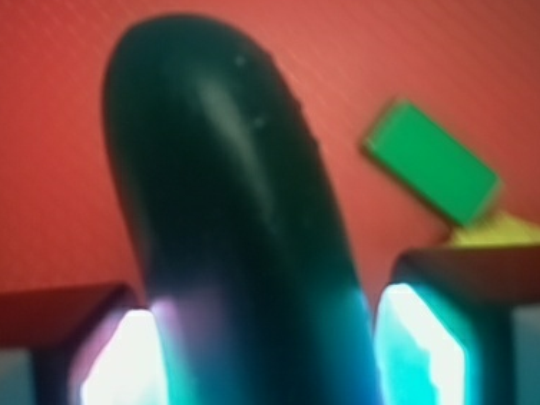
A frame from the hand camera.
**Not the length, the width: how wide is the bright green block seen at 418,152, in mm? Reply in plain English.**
Approximately 30 mm.

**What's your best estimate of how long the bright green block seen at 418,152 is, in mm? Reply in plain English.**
It's about 63 mm long.

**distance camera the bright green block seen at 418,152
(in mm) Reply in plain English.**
The depth is 208 mm.

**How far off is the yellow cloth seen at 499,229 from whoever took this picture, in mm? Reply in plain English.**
Somewhere near 208 mm.

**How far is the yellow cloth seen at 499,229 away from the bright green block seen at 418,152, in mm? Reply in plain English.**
Straight line: 50 mm.

